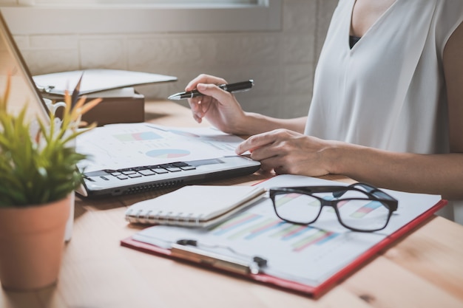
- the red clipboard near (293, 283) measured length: 325mm
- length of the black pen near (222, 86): 151mm
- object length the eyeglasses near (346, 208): 144mm
